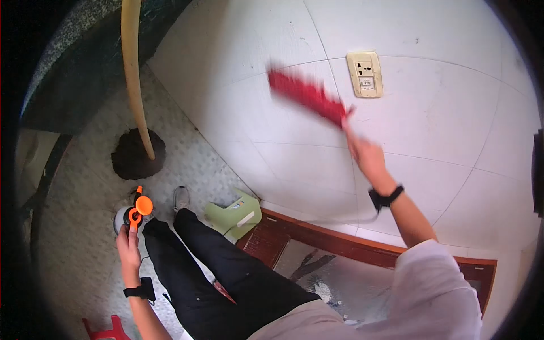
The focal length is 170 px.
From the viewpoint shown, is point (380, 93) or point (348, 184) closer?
point (380, 93)

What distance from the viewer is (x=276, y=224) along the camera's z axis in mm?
1278

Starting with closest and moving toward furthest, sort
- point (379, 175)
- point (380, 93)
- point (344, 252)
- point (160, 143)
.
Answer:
point (380, 93) < point (379, 175) < point (160, 143) < point (344, 252)

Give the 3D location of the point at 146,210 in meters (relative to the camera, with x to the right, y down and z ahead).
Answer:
(-0.288, 0.078, 0.285)

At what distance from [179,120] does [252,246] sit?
1034 millimetres

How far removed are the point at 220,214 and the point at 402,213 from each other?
0.949 metres

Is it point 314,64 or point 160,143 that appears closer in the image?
point 314,64

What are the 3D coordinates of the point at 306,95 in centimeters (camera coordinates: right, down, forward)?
(7.0, -21.0, 42.9)

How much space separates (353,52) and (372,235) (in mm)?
988

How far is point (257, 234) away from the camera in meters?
1.322

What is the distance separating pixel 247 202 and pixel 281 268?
501mm

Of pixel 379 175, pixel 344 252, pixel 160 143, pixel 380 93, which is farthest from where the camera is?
pixel 344 252

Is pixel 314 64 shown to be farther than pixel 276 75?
No

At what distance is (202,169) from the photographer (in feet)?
3.298

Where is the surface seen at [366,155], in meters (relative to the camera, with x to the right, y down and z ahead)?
(0.212, -0.047, 0.395)

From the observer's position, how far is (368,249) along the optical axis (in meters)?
0.862

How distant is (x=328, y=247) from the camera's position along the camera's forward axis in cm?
102.3

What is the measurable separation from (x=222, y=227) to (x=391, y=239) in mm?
1040

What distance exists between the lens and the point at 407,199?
34.3cm

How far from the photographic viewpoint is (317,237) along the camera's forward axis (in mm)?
1054

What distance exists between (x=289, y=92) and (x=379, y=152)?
290 millimetres

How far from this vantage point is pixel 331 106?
422mm

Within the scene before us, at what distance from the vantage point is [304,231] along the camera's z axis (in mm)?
1114
